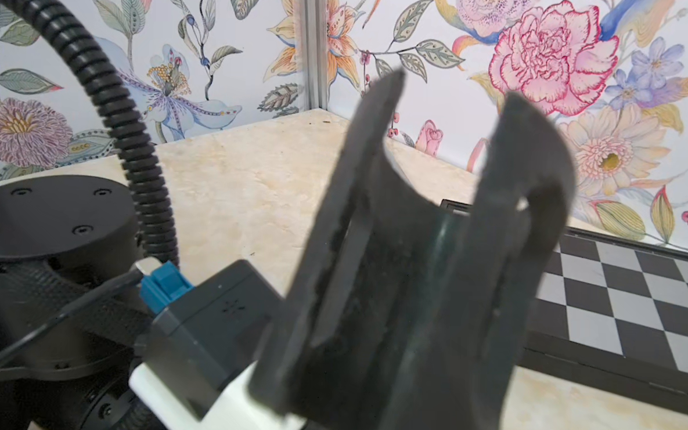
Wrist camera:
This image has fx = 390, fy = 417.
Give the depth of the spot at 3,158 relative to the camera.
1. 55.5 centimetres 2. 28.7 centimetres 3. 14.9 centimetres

1.

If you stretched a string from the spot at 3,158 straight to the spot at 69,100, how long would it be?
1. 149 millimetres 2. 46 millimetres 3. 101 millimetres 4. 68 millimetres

3.

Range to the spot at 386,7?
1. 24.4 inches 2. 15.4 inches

1.

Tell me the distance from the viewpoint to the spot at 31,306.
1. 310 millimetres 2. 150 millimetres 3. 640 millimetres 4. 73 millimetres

2.

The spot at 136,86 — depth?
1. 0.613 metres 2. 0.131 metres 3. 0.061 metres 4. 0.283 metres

1.

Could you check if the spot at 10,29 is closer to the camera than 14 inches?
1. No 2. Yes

1.

